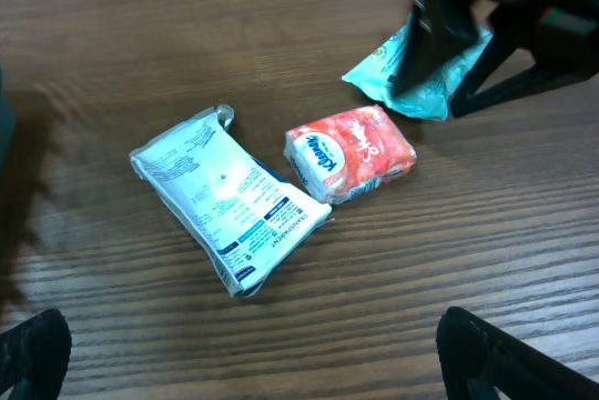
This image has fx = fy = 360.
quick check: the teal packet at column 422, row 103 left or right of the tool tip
right

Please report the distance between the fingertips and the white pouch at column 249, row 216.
12.0 cm

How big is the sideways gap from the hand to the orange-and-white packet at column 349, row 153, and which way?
right by 6.0 cm

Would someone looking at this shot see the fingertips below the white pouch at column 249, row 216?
yes

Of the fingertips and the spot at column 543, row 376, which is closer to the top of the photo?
the fingertips

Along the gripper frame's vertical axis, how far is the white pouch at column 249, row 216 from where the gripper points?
down by 2.9 cm

